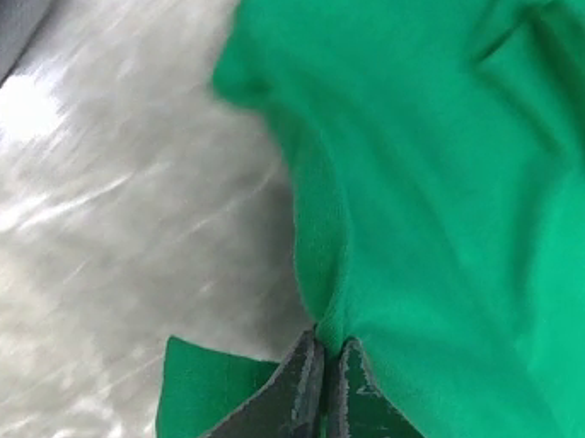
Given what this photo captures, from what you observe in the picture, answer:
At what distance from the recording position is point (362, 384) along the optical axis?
0.108 metres

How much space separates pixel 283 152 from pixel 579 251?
0.129m

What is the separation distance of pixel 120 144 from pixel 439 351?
0.129 m

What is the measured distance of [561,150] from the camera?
0.761 ft

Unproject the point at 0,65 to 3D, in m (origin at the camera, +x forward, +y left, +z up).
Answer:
(0.178, 0.072, 0.038)

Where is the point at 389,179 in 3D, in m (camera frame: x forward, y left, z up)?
(0.229, -0.034, 0.013)

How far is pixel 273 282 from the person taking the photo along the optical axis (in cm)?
24.6

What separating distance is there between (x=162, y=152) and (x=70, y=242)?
4.3 centimetres

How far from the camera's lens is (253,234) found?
0.237 meters

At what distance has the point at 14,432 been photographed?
0.817 feet

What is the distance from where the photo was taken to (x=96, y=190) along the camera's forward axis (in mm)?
221

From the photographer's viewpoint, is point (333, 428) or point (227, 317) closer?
point (333, 428)

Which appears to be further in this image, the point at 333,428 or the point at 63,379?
the point at 63,379

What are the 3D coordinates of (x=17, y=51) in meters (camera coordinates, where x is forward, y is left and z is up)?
(0.179, 0.069, 0.042)

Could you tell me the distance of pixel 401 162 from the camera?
0.229m

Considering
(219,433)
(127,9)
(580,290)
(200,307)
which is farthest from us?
(580,290)

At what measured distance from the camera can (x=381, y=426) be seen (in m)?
0.089

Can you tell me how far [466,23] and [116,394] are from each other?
18.1 centimetres

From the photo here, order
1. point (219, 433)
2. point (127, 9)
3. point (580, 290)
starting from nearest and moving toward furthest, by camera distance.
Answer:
point (219, 433)
point (127, 9)
point (580, 290)

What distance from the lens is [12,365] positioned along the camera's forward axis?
0.783 ft

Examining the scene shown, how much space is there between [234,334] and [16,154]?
96 mm

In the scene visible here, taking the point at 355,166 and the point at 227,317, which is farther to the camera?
the point at 227,317

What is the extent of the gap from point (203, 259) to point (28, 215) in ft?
0.188
